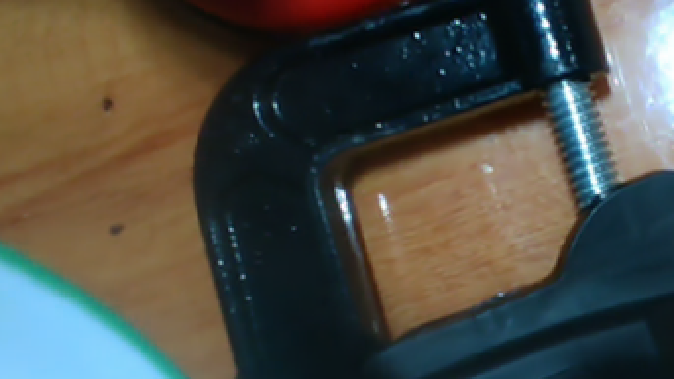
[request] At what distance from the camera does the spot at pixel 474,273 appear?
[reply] About 282 mm.
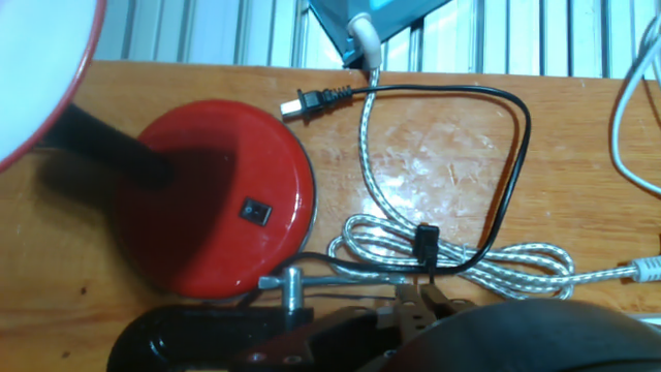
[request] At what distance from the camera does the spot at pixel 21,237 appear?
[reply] About 348 mm.
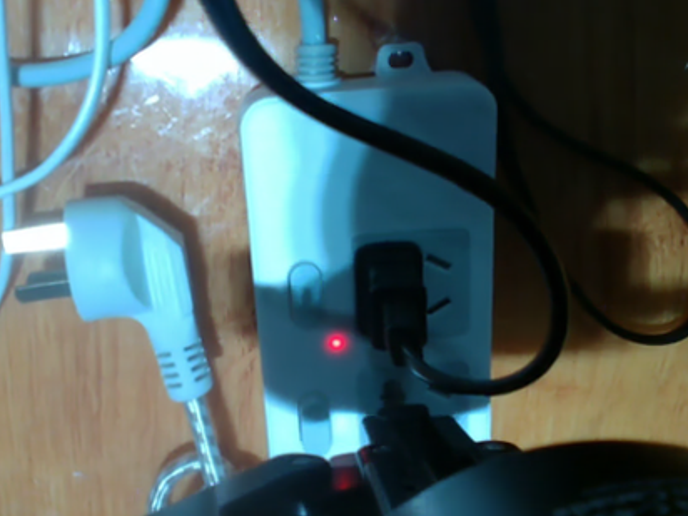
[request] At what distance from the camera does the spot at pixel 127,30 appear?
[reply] About 198 mm.
